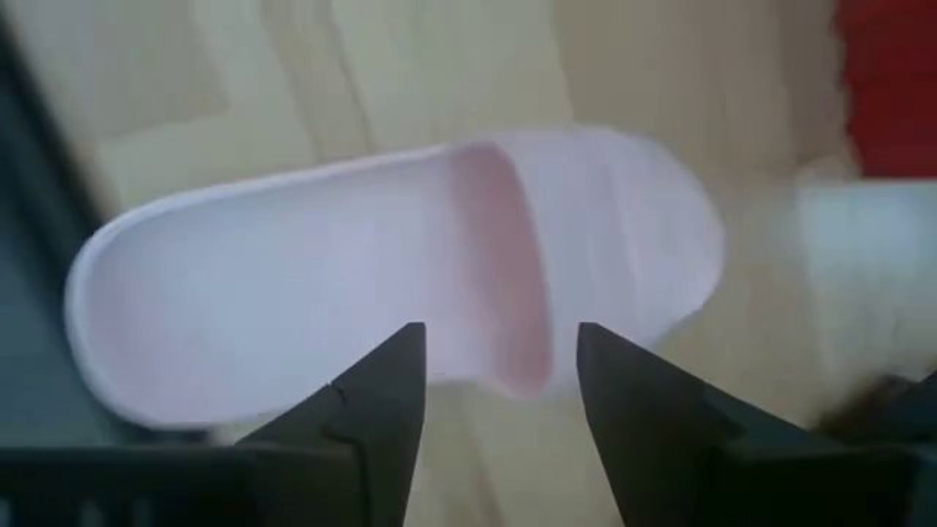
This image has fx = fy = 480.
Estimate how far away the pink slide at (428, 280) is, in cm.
21.1
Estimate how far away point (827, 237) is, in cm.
28.7
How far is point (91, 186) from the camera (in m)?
0.159
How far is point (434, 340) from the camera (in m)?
0.204
